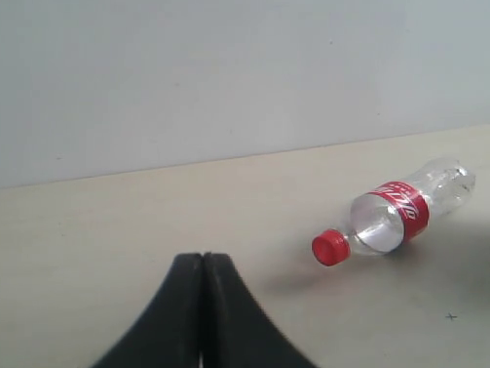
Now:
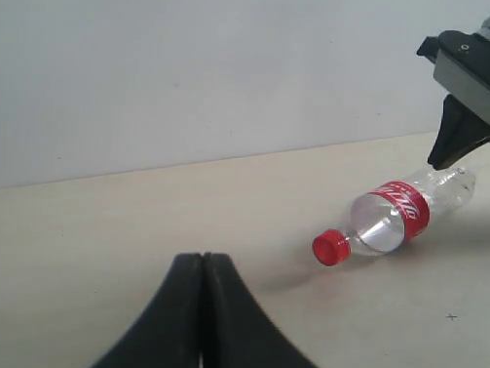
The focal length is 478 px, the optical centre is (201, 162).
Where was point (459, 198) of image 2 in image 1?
[458, 198]
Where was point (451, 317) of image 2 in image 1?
[451, 317]
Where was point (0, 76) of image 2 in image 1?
[0, 78]
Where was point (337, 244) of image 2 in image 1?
[336, 244]
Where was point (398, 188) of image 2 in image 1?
[398, 189]
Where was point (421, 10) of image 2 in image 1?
[420, 11]
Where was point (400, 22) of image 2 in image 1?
[400, 23]
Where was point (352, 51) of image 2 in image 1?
[351, 52]
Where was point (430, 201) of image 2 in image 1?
[429, 201]
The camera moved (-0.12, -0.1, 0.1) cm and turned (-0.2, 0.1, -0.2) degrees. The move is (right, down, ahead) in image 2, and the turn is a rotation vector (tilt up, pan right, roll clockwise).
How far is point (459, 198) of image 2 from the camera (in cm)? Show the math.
In image 1: (458, 198)
Lens distortion: small
Corrected for the turn = (458, 198) rotated by (0.2, -0.1, 0.2) degrees = (457, 197)
Shift in x = 457 - 459 = -2 px, too small to triangulate
Estimated depth ≈ 55.0 cm
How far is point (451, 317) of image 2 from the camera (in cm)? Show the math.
In image 1: (451, 317)
Lens distortion: small
Corrected for the turn = (451, 317) rotated by (0.2, -0.1, 0.2) degrees = (449, 316)
Shift in x = 449 - 451 = -2 px, too small to triangulate
Estimated depth ≈ 41.0 cm
